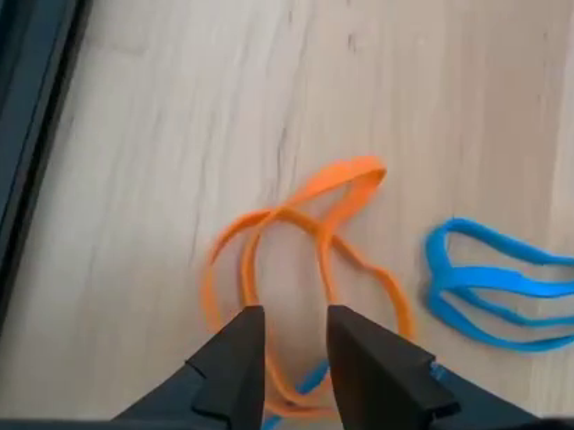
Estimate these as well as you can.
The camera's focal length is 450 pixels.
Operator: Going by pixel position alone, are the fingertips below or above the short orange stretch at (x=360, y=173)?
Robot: The fingertips appear below the short orange stretch at (x=360, y=173) in the 2D image.
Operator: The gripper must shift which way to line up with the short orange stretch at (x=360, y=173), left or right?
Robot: The short orange stretch at (x=360, y=173) lies to the gripper's right.
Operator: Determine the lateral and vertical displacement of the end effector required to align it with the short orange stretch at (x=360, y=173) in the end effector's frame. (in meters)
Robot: To line the gripper up with the short orange stretch at (x=360, y=173) in its own frame, it should move 0.021 meters right and 0.032 meters up.
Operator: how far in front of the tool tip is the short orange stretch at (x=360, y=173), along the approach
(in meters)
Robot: The approach-axis offset between the TCP and the short orange stretch at (x=360, y=173) is 0.041 meters.
